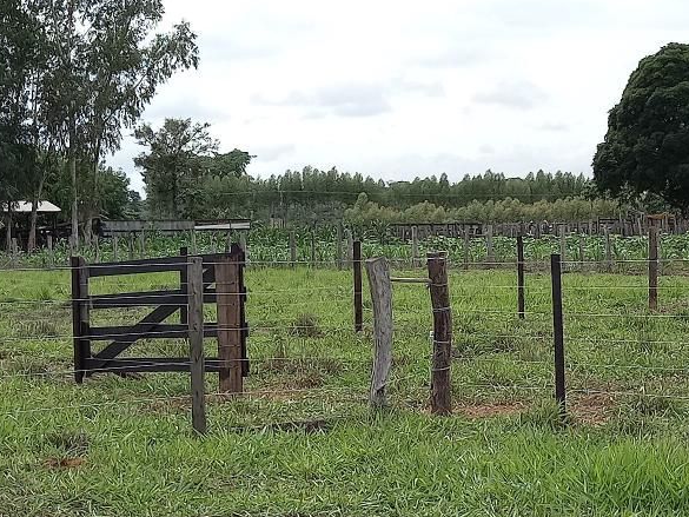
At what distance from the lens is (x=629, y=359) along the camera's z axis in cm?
1237

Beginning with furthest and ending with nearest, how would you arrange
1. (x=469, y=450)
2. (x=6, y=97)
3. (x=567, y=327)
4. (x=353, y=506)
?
1. (x=6, y=97)
2. (x=567, y=327)
3. (x=469, y=450)
4. (x=353, y=506)

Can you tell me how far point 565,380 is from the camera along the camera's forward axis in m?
10.6

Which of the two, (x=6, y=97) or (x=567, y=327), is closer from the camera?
(x=567, y=327)

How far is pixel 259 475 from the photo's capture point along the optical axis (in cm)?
758

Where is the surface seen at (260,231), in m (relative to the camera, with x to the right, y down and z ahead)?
(-3.20, -1.06, 53.61)

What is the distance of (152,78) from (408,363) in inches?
1366

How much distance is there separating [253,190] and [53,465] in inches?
2601

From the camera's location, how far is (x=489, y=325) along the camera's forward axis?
16379 millimetres

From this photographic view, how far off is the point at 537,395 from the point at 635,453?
3.60m

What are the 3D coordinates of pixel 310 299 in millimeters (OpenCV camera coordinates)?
(-487, 684, 21129)

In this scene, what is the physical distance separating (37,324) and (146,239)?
34.6 m

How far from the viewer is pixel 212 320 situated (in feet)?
45.0

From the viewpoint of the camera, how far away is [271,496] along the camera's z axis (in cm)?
695

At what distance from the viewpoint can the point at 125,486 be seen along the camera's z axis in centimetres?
738

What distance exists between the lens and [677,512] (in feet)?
19.9

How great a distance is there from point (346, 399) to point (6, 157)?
3763 cm

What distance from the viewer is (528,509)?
635cm

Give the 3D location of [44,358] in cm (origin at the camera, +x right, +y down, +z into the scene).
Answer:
(-312, 109, 1442)

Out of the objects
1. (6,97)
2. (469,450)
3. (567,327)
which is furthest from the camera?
(6,97)

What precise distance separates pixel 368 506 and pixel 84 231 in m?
48.4

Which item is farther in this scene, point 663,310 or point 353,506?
point 663,310
